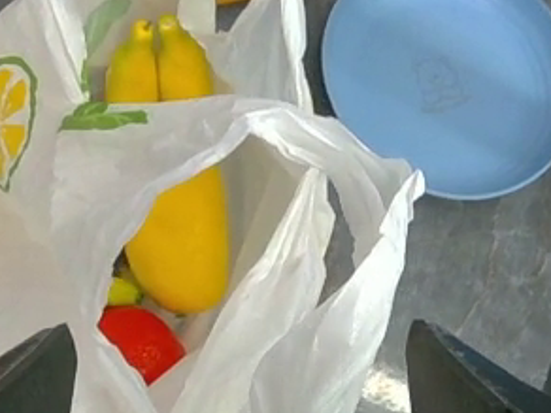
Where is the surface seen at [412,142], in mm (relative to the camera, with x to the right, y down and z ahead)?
(101, -47, 558)

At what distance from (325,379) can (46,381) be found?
9.5 cm

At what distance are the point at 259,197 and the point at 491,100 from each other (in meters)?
0.23

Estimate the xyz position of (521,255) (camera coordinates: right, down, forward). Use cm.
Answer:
(18.1, 3.7, 55.2)

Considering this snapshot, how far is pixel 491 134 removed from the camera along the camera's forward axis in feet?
1.88

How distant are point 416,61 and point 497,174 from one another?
0.11 meters

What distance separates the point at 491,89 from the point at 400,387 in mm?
242

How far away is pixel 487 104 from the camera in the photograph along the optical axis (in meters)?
0.58

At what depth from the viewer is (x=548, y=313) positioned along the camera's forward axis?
0.54 meters

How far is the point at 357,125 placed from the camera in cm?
54.7

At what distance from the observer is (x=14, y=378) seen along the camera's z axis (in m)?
0.11

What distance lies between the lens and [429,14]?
1.945ft

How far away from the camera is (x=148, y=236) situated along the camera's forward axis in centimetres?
42.9

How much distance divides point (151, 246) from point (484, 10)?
0.34 metres

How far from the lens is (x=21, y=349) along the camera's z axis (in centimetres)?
12.7

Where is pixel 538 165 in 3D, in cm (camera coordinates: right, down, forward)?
(19.2, -3.0, 55.0)

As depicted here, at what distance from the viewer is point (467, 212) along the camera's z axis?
1.820 ft
